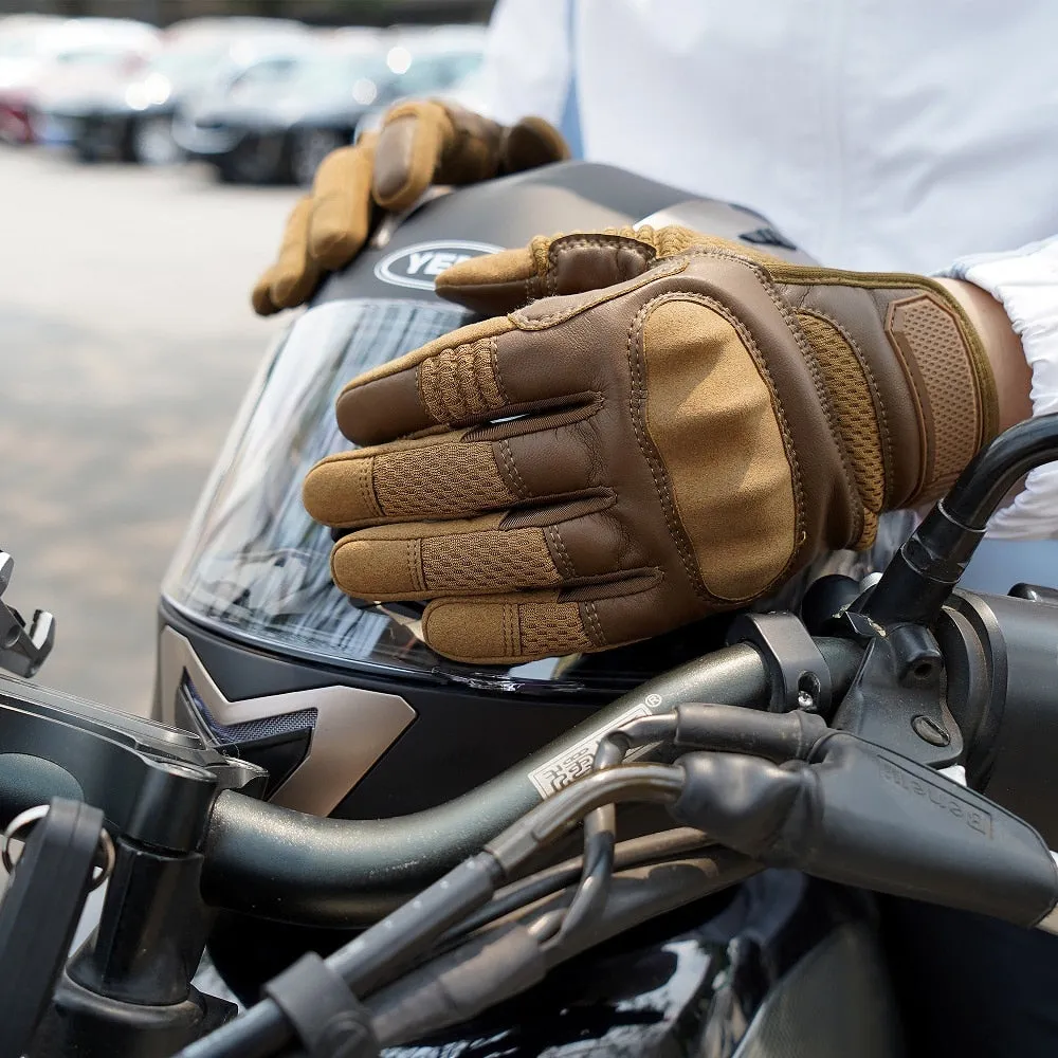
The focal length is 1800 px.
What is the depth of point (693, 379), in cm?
56.6
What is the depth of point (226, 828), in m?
0.529
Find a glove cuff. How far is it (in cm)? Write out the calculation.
Position in the image: (895, 381)
Edge pixels: (853, 273), (940, 493)
Size in pixels = sqrt((940 - 853)^2 + (493 - 273)^2) = 237 px
Actual size ≈ 8.0 cm
Distance = focal length * actual size / size in pixels = 1800 * 8.0 / 237 = 60.8 cm
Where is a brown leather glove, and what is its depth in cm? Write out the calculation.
Position in the image: (642, 440)
Edge pixels: (320, 520), (981, 350)
Size in pixels = sqrt((981 - 320)^2 + (520 - 350)^2) = 683 px
Actual size ≈ 22.3 cm
Distance = focal length * actual size / size in pixels = 1800 * 22.3 / 683 = 58.8 cm
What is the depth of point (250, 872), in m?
0.530
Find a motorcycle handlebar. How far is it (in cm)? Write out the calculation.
Position in the image: (451, 830)
Edge pixels: (213, 904), (853, 644)
Size in pixels = sqrt((853 - 213)^2 + (904 - 644)^2) = 691 px
Actual size ≈ 20.5 cm
Distance = focal length * actual size / size in pixels = 1800 * 20.5 / 691 = 53.4 cm
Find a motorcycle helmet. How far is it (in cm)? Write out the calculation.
Position in the image: (332, 644)
Edge pixels: (231, 981), (516, 175)
Size in pixels = sqrt((516 - 231)^2 + (981 - 175)^2) = 855 px
Actual size ≈ 30.5 cm
Distance = focal length * actual size / size in pixels = 1800 * 30.5 / 855 = 64.2 cm
